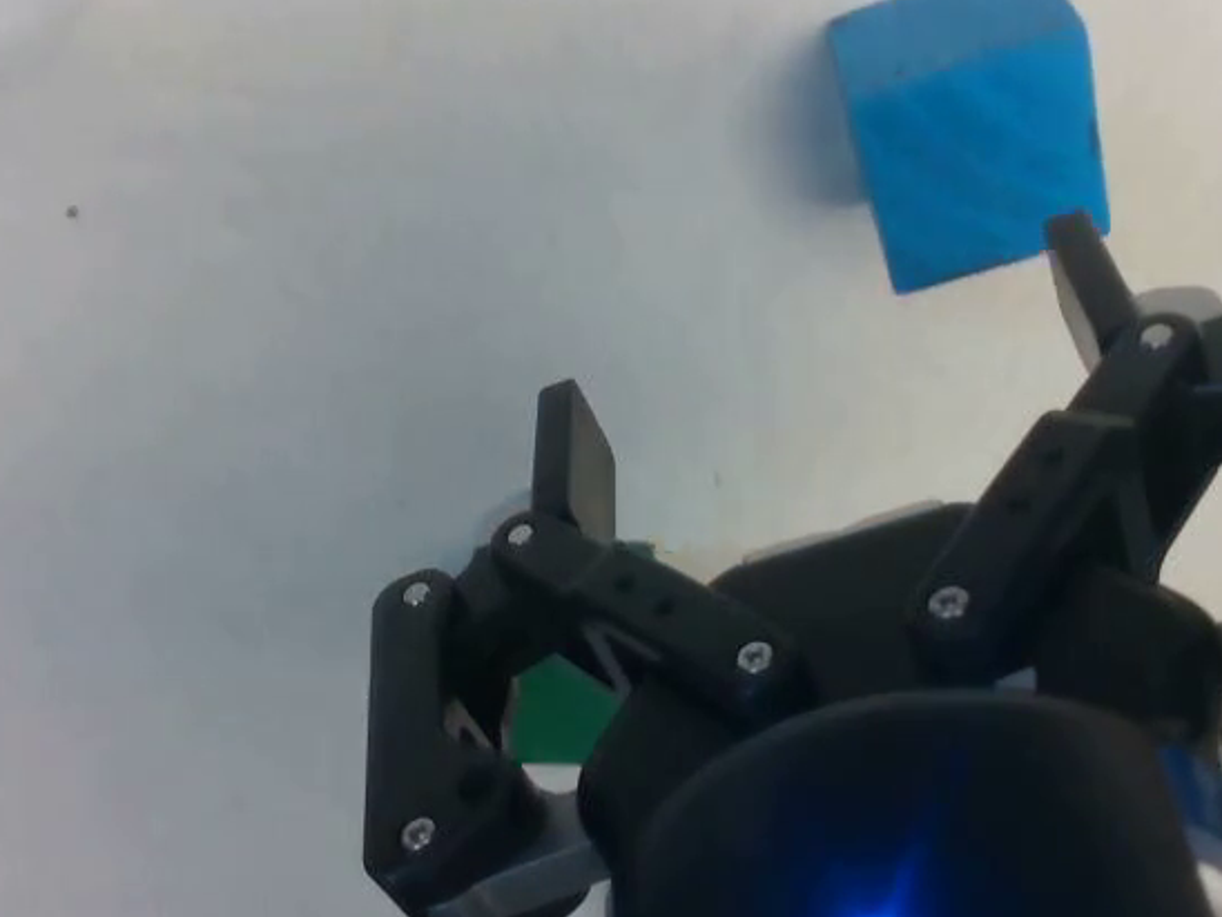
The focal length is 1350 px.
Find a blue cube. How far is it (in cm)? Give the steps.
Location: (966, 123)
Opposite edges: (855, 154), (1093, 86)
Size in pixels = sqrt((1093 - 855)^2 + (154 - 86)^2) = 248 px
Actual size: about 4.9 cm
Distance from the camera = focal length * actual size / size in pixels = 1350 * 4.9 / 248 = 26.7 cm
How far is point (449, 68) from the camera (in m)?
0.330
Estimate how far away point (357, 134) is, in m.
0.341
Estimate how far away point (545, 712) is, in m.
0.400
